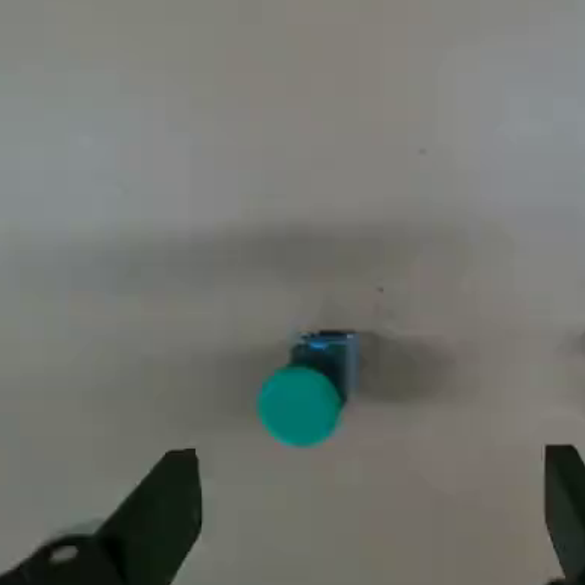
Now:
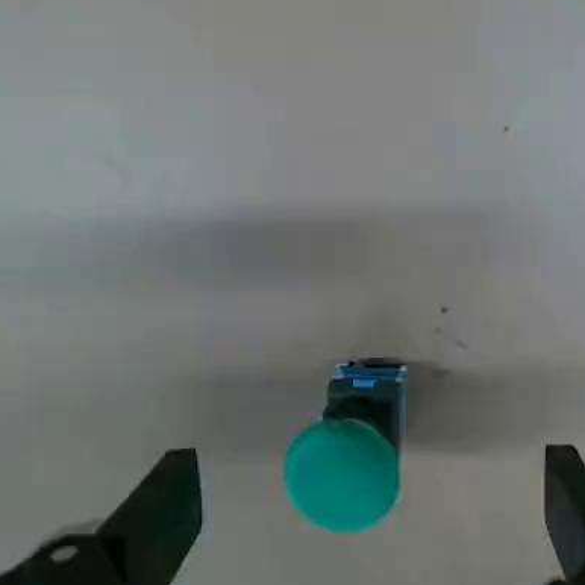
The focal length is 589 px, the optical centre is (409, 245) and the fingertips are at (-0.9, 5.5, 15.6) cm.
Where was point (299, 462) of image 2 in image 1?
[268, 396]
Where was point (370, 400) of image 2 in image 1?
[323, 357]
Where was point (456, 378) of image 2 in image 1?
[392, 343]
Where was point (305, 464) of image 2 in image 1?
[273, 397]
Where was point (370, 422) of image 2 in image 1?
[322, 372]
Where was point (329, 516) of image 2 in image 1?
[290, 432]
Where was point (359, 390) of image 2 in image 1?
[315, 350]
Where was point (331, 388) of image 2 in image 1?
[293, 350]
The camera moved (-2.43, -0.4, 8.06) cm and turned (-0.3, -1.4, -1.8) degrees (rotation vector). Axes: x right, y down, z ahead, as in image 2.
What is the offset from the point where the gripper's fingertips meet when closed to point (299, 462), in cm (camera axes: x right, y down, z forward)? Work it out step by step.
Same point in image 1: (268, 396)
Lens distortion: small
Corrected for the turn = (268, 396) rotated by (0.3, 1.4, 1.8) degrees = (279, 388)
Disparity in y = 388 - 462 = -74 px
Pixels from centre = 388 - 245 = 143 px
Depth = (focal length * move down - pixels from centre * move ahead) / disparity = (589 * (-0.4) - 143 * 8.06) / (-74) = (-235.6 - 1152.58) / (-74) = -1388.18 / (-74) = 18.8 cm
Right of the camera = (x - centre x) * depth / focal length = (299 - 409) * 18.8 / 589 = -3.5 cm
Down from the camera = (y - centre y) * depth / focal length = (462 - 245) * 18.8 / 589 = 6.9 cm
Offset = (right, down, depth) - fingertips = (-3.5, 6.9, 18.8) - (-0.9, 5.5, 15.6) = (-2.6, 1.4, 3.2) cm
Is that point where the fingertips would close? no
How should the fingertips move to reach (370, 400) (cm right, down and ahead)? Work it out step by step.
Same point in image 1: (323, 357)
Lens distortion: small
Corrected for the turn = (323, 357) rotated by (0.3, 1.4, 1.8) degrees = (334, 351)
Disparity in y = 351 - 400 = -49 px
Pixels from centre = 351 - 245 = 106 px
Depth = (focal length * move down - pixels from centre * move ahead) / disparity = (589 * (-0.4) - 106 * 8.06) / (-49) = (-235.6 - 854.36) / (-49) = -1089.96 / (-49) = 22.2 cm
Right of the camera = (x - centre x) * depth / focal length = (370 - 409) * 22.2 / 589 = -1.5 cm
Down from the camera = (y - centre y) * depth / focal length = (400 - 245) * 22.2 / 589 = 5.8 cm
Offset = (right, down, depth) - fingertips = (-1.5, 5.8, 22.2) - (-0.9, 5.5, 15.6) = (-0.6, 0.3, 6.6) cm
Is that point where the fingertips would close? no
